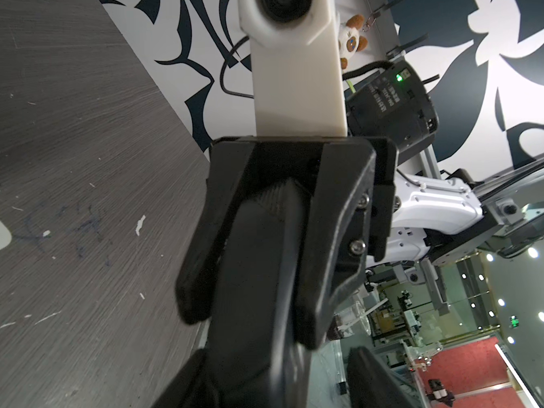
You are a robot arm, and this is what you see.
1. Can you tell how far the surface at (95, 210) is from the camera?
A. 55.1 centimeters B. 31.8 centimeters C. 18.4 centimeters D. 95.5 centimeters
B. 31.8 centimeters
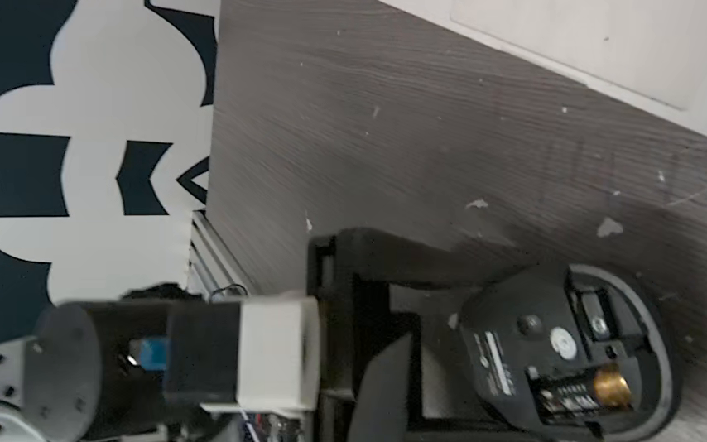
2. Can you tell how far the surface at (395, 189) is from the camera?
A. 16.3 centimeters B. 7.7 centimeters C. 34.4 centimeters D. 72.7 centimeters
C. 34.4 centimeters
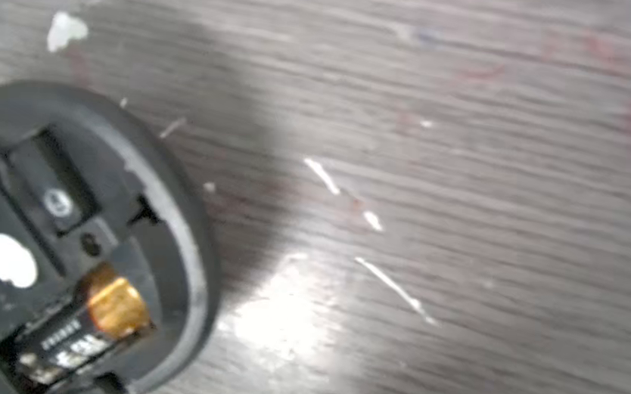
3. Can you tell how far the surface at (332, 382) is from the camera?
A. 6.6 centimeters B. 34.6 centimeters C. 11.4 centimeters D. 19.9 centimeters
C. 11.4 centimeters
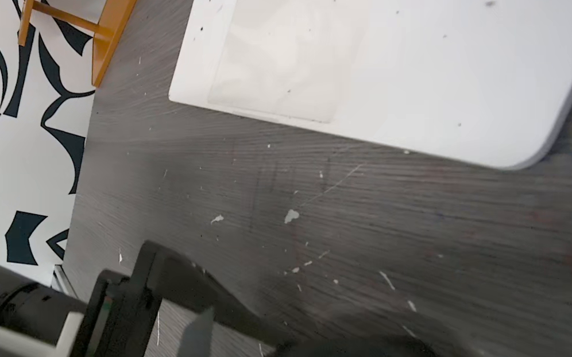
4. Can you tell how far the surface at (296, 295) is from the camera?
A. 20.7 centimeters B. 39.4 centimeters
A. 20.7 centimeters
